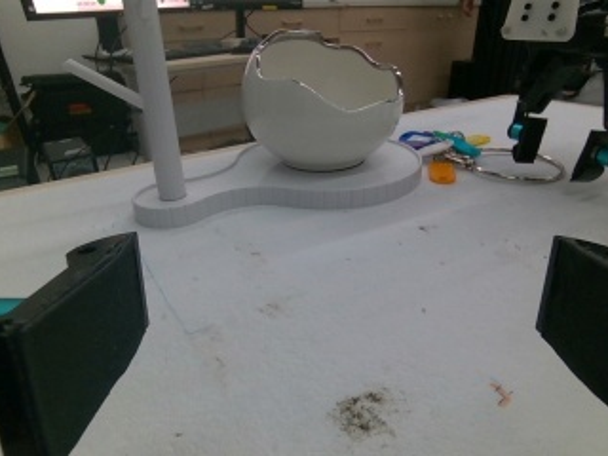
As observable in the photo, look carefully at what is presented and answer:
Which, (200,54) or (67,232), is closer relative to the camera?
(67,232)

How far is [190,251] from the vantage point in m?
0.262

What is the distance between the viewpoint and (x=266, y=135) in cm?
32.3

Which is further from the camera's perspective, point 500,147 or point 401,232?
point 500,147

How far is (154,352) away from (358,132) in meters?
0.209

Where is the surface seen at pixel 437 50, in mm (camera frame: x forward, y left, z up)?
(3121, -1016, 1347)

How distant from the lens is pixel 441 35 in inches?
121.36

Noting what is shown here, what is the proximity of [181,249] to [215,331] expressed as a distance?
0.278 ft

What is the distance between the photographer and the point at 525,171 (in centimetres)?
37.5

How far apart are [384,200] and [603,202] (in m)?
0.166

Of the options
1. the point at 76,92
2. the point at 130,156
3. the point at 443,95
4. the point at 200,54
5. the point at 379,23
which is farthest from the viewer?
the point at 443,95

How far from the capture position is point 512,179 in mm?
358

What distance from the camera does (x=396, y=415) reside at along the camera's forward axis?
0.502 feet

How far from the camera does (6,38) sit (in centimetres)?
238.2

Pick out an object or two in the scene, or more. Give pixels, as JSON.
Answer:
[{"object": "ring", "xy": [519, 170]}]

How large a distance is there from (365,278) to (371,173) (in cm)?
13.2

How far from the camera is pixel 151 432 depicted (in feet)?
0.487

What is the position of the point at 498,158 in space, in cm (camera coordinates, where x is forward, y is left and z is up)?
(40.9, -19.3, 6.9)
